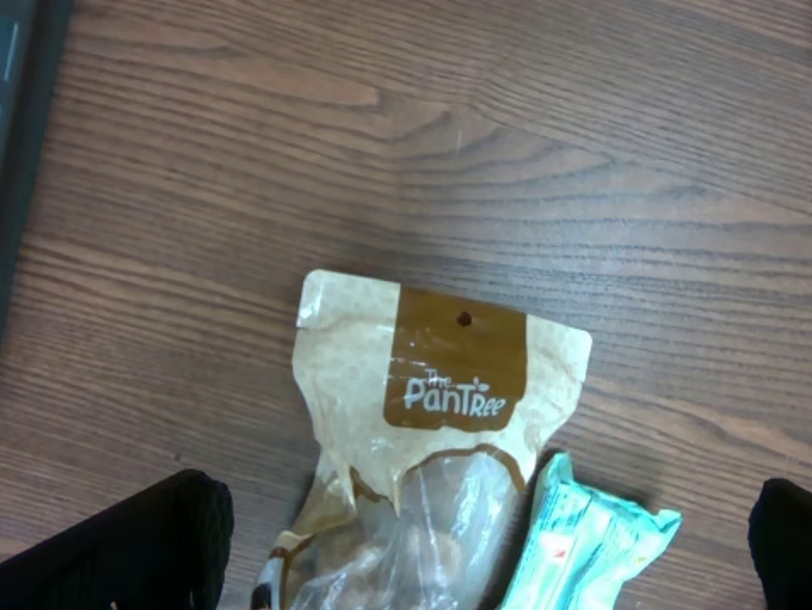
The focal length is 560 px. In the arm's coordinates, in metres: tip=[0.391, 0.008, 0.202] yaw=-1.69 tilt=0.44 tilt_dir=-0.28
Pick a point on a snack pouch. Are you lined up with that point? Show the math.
Snack pouch: pixel (440, 375)
Going straight down, the gripper lands at: (457, 375)
Gap right in the picture ~ -0.008 m
Gap up in the picture ~ 0.000 m
Picture right, in the arm's axes = (cos(yaw), sin(yaw)) = (cos(-1.69), sin(-1.69)) = (-0.119, -0.993)
Picture up, in the arm's axes = (-sin(yaw), cos(yaw)) = (0.993, -0.119)
Move = gap right * picture right + gap up * picture up = -0.008 * (-0.119, -0.993) + 0.000 * (0.993, -0.119) = (0.001, 0.008) m
New position = tip + move = (0.391, 0.008) + (0.001, 0.008) = (0.392, 0.016) m
Length of the move = sqrt(0.001**2 + 0.008**2) = 0.008 m
Lined up (within 0.02 m)? 0.008 < 0.02, so yes
